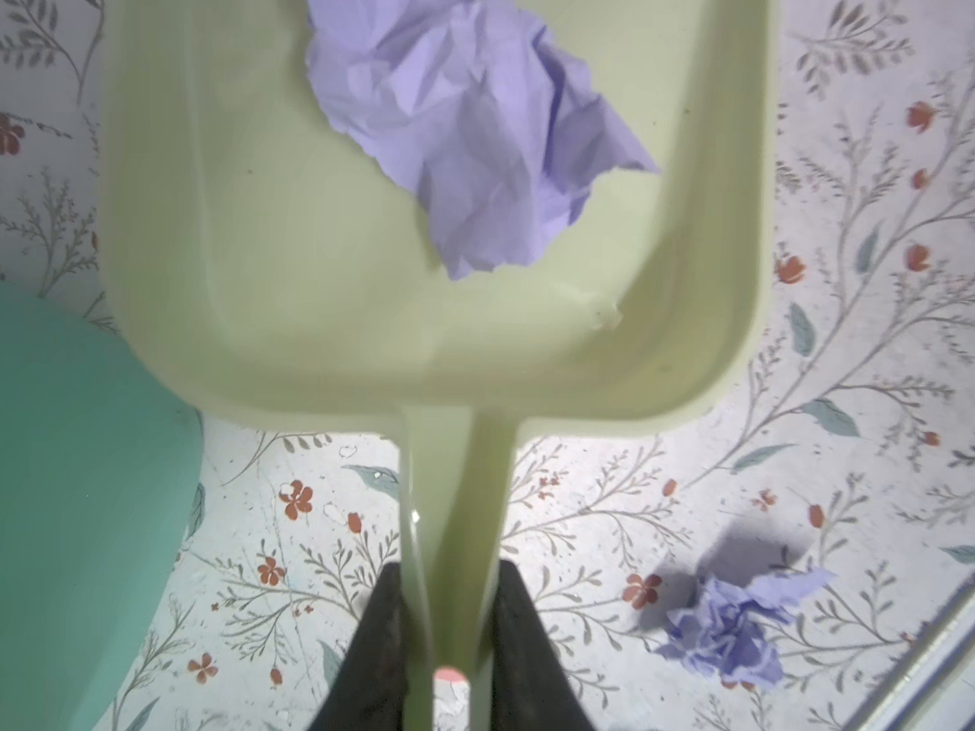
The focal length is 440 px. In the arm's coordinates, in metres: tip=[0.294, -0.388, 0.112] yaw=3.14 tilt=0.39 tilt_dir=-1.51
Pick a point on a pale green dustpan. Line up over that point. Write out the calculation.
Pale green dustpan: at (333, 299)
Going straight down, the gripper lands at: (443, 590)
Offset right in the image ≈ -0.024 m
Offset up in the image ≈ 0.058 m
Image right, in the arm's axes = (cos(yaw), sin(yaw)) = (cos(3.14), sin(3.14)) = (-1.000, 0.002)
Image up, in the arm's axes = (-sin(yaw), cos(yaw)) = (-0.002, -1.000)
Move = offset right * image right + offset up * image up = -0.024 * (-1.000, 0.002) + 0.058 * (-0.002, -1.000) = (0.024, -0.058) m
Target = tip + move = (0.294, -0.388) + (0.024, -0.058) = (0.318, -0.446) m
Distance to move = sqrt(0.024^2 + (-0.058)^2) = 0.063 m
Lined up before moving (within 0.02 m)? 0.063 >= 0.02, so no
